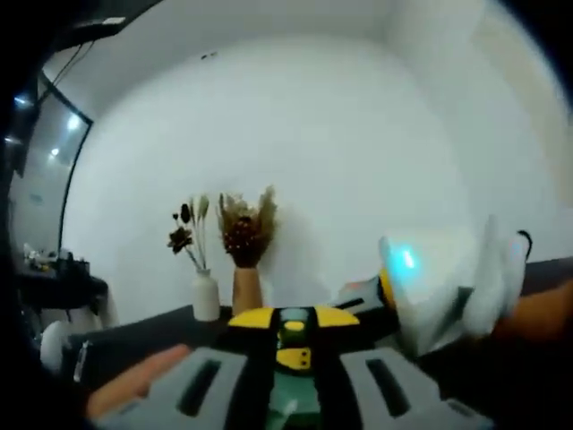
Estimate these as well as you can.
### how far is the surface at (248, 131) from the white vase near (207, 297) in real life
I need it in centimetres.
62.6 centimetres

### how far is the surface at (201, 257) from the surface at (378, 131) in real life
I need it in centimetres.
78.0 centimetres

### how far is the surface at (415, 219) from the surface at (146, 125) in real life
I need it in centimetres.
147.6 centimetres

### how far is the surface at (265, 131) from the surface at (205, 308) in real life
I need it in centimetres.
65.3 centimetres

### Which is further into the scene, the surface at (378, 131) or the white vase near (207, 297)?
The surface at (378, 131)

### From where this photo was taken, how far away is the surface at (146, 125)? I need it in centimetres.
77.4 centimetres

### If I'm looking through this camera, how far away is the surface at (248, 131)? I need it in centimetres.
69.6 centimetres

